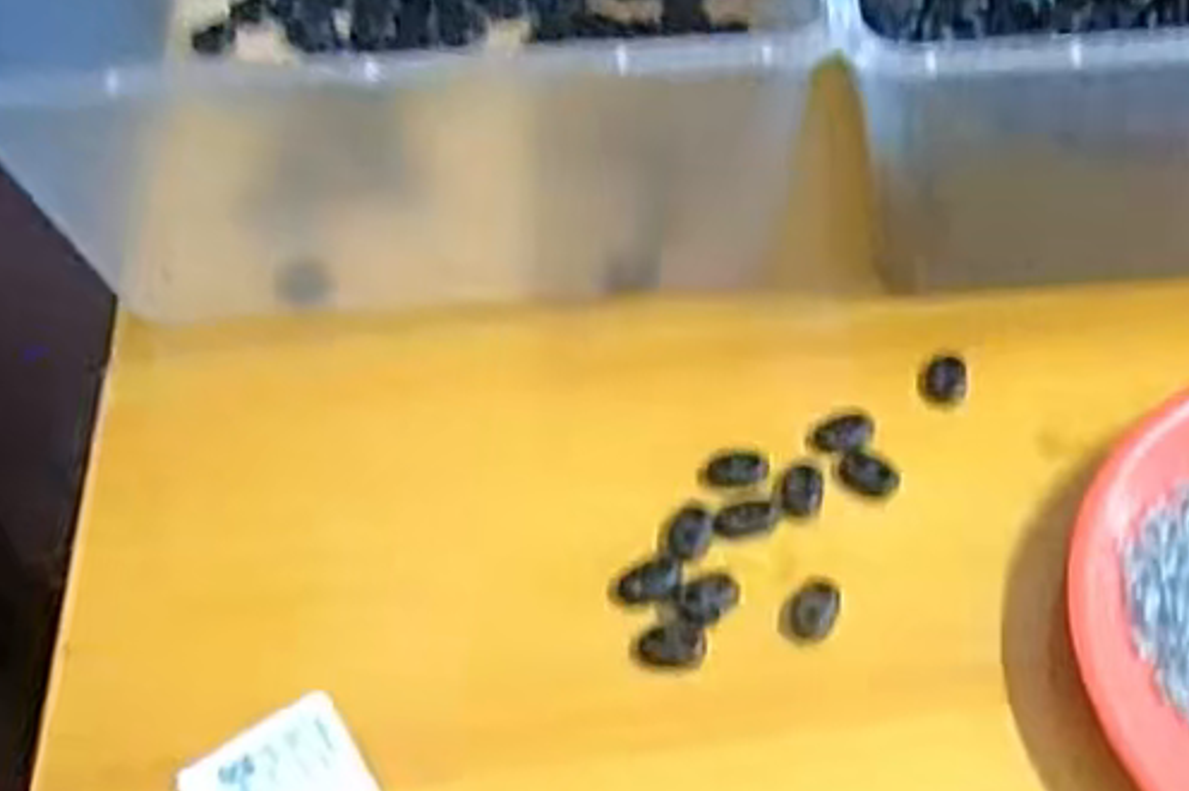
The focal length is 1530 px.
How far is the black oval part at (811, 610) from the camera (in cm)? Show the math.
Edges: (812, 578), (812, 643)
Physical size ≈ 2.2 cm
Apparent size = 643 − 578 = 65 px
Depth = focal length × physical size ÷ apparent size = 1530 × 2.2 ÷ 65 = 51.8 cm
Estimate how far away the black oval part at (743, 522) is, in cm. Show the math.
Edges: (714, 527), (778, 511)
Physical size ≈ 2.3 cm
Apparent size = √((778 − 714)² + (527 − 511)²) = 66 px
Depth = focal length × physical size ÷ apparent size = 1530 × 2.3 ÷ 66 = 53.3 cm
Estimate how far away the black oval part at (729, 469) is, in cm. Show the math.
Edges: (699, 472), (769, 468)
Physical size ≈ 2.5 cm
Apparent size = √((769 − 699)² + (472 − 468)²) = 70 px
Depth = focal length × physical size ÷ apparent size = 1530 × 2.5 ÷ 70 = 54.6 cm
